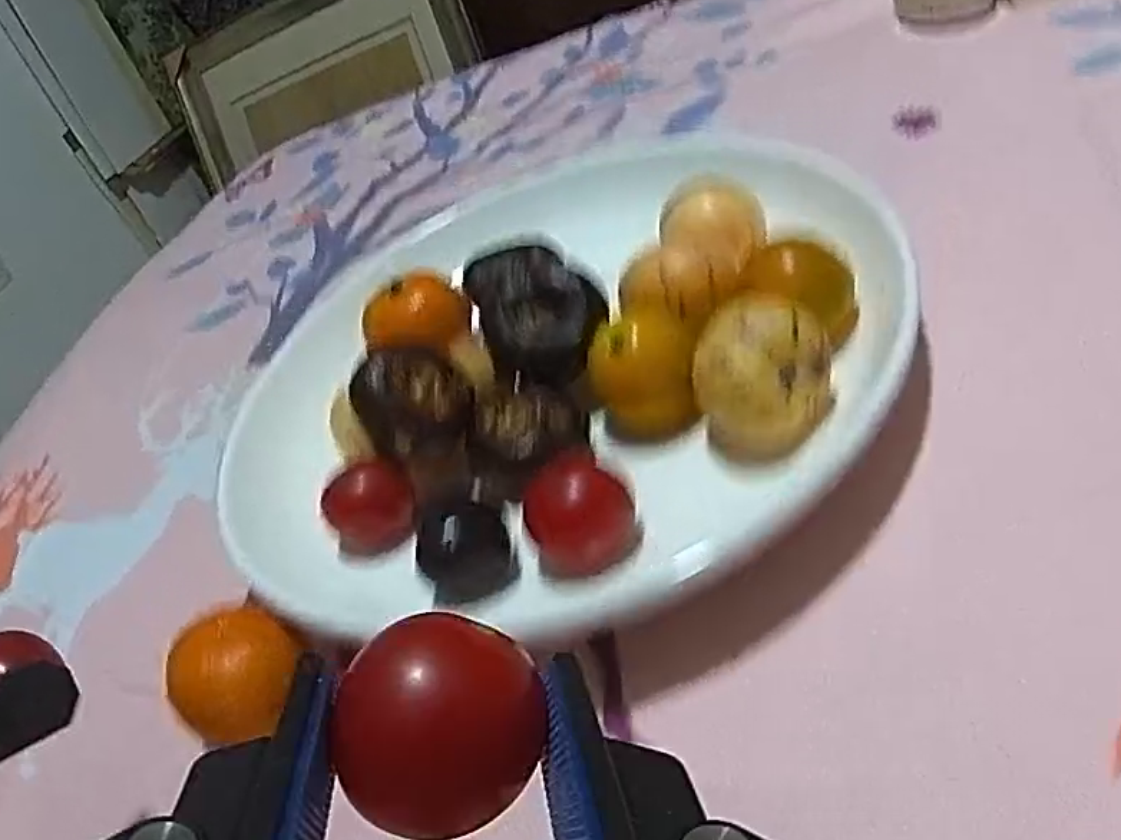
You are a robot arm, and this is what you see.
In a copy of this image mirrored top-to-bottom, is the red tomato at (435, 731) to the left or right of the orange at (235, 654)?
right
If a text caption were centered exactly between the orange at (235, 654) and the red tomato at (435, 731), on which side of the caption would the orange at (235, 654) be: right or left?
left
